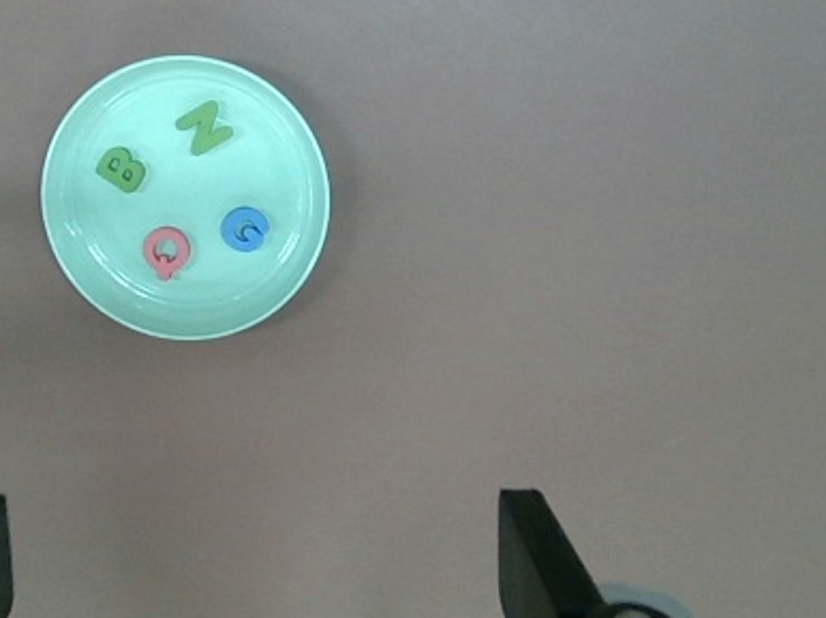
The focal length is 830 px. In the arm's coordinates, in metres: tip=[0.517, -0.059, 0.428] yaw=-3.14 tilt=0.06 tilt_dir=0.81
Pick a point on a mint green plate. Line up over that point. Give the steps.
Mint green plate: at (182, 174)
Going straight down, the gripper lands at: (310, 197)
Error right in the image ≈ -0.091 m
Error up in the image ≈ 0.015 m
Image right, in the arm's axes = (cos(yaw), sin(yaw)) = (cos(-3.14), sin(-3.14)) = (-1.000, -0.002)
Image up, in the arm's axes = (-sin(yaw), cos(yaw)) = (0.002, -1.000)
Move = error right * image right + error up * image up = -0.091 * (-1.000, -0.002) + 0.015 * (0.002, -1.000) = (0.091, -0.015) m
Goal = tip + move = (0.517, -0.059) + (0.091, -0.015) = (0.608, -0.074) m
Length of the move = sqrt(0.091^2 + (-0.015)^2) = 0.092 m
Lined up already (within 0.02 m)? 0.092 >= 0.02, so no
